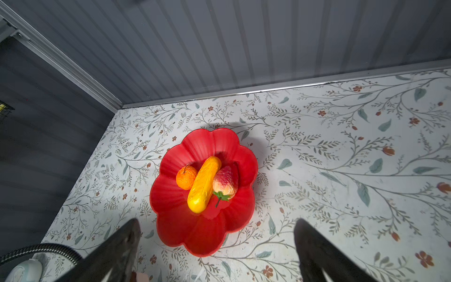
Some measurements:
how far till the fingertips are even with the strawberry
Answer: Approx. 7.5 inches.
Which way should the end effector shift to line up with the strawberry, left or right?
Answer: Right.
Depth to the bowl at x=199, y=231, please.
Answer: Approx. 12.7 inches.
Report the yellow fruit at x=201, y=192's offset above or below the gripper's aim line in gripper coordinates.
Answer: 6.1 inches down.
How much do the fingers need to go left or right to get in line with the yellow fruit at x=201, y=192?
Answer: 1.6 inches left.
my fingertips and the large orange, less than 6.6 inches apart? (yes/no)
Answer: No.
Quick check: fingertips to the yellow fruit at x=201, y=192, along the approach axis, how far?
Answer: Approx. 7.4 inches.
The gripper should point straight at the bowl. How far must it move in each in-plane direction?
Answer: 1.7 inches left and 8.5 inches down.
